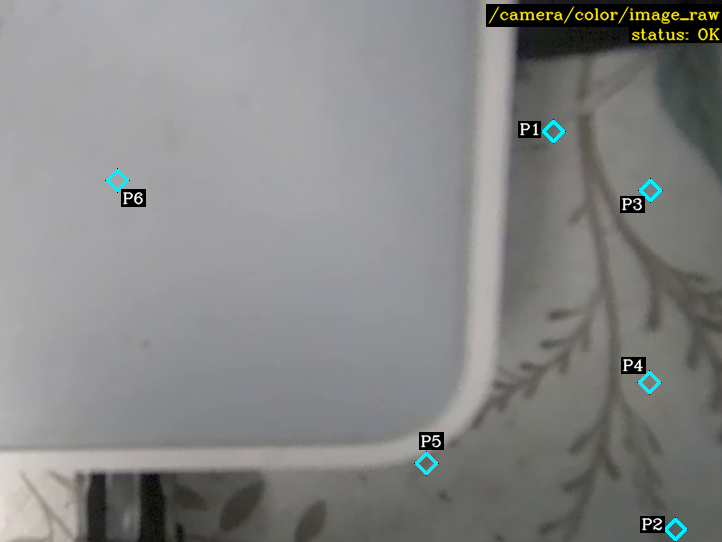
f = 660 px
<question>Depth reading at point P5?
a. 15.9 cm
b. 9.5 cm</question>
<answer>b. 9.5 cm</answer>
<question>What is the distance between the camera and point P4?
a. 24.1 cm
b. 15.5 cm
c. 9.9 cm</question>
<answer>c. 9.9 cm</answer>
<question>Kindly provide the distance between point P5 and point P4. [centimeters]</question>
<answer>2.8 cm</answer>
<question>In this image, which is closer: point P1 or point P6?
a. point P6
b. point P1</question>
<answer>a. point P6</answer>
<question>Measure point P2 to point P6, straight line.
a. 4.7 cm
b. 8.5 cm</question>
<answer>b. 8.5 cm</answer>
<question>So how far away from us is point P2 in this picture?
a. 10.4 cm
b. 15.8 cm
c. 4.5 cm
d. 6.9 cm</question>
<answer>a. 10.4 cm</answer>
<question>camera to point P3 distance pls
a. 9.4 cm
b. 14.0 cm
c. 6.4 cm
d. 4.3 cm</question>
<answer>a. 9.4 cm</answer>
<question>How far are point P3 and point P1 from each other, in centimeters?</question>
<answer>1.3 cm</answer>
